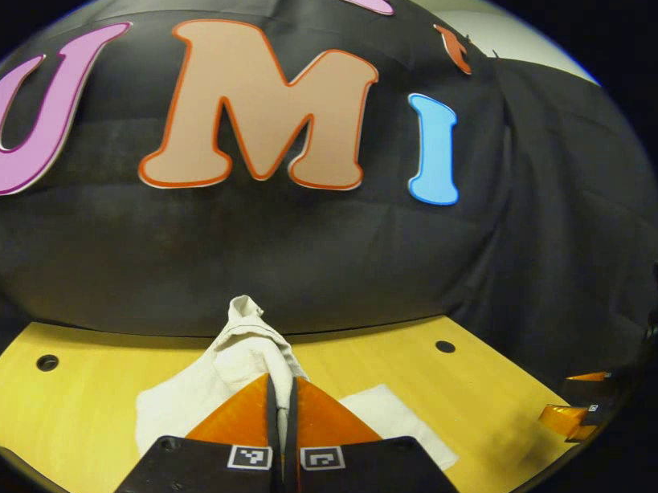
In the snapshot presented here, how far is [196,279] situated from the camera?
337 mm

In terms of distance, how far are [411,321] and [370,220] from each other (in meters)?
0.345

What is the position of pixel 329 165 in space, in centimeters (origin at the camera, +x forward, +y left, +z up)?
(35.8, -0.4, 13.3)

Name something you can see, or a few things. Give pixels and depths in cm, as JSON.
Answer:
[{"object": "wooden table", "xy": [95, 389], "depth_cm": 20.0}]

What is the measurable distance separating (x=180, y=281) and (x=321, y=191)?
0.849 feet

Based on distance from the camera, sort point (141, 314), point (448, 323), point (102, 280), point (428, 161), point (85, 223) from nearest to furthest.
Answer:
point (85, 223)
point (102, 280)
point (141, 314)
point (428, 161)
point (448, 323)

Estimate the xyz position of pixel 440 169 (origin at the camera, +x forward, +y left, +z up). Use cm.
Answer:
(46.1, -22.8, 17.5)

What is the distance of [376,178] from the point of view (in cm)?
40.9

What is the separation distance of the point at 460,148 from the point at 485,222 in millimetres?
236

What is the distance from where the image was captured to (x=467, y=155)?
481 mm

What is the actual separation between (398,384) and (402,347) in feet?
0.397

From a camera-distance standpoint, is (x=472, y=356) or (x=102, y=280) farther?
(x=472, y=356)

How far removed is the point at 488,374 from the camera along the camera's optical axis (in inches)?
16.07

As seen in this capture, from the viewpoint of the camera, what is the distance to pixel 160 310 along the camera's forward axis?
330 millimetres

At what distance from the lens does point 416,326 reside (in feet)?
1.924

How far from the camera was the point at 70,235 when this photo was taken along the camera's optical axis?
211mm

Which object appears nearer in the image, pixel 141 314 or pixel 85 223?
pixel 85 223

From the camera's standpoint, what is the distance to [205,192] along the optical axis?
291 millimetres
